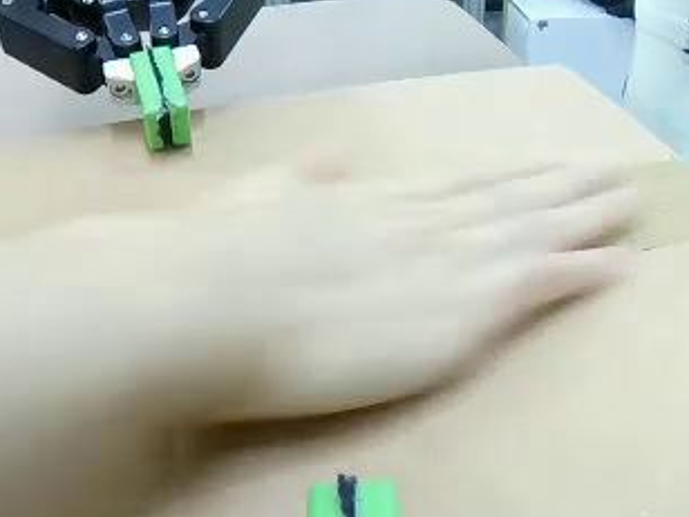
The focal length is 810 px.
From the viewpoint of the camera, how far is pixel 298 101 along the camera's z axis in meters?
0.34

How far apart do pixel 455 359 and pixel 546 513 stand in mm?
57

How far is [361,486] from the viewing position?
0.441 ft

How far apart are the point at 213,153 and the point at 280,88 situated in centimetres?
32.0

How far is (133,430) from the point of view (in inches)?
6.59

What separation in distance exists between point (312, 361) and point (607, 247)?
115 millimetres

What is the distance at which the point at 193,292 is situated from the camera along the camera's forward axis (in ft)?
0.59

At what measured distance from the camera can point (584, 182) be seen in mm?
272

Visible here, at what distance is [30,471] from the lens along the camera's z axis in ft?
0.49

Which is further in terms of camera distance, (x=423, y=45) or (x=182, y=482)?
(x=423, y=45)

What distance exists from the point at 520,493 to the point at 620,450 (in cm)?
2.6

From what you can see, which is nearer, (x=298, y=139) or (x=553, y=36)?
(x=298, y=139)

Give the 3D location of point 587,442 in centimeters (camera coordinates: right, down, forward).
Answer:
(5.4, 4.0, 17.0)

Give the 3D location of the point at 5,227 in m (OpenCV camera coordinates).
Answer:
(-0.117, -0.012, 0.265)

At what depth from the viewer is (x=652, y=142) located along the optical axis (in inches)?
12.11

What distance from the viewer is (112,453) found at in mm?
165

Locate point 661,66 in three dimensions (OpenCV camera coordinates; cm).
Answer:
(29.2, -17.7, 69.4)

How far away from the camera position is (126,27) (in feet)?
1.01

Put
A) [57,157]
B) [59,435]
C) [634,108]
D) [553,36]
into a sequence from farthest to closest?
1. [553,36]
2. [634,108]
3. [57,157]
4. [59,435]

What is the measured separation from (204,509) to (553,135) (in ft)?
0.69

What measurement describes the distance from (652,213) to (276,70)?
0.43m

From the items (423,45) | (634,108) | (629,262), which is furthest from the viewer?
(634,108)
